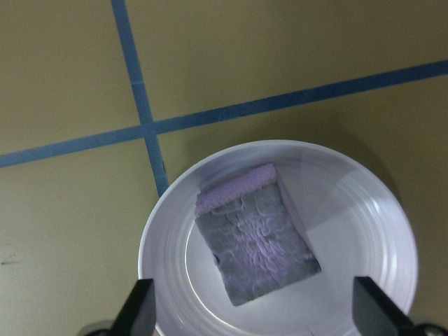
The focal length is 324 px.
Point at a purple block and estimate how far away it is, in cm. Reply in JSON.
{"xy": [255, 245], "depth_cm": 18.8}
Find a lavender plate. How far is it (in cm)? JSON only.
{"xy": [378, 231], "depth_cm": 23.5}
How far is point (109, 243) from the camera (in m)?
0.261
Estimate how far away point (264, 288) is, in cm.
19.1
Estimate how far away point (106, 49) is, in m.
0.232
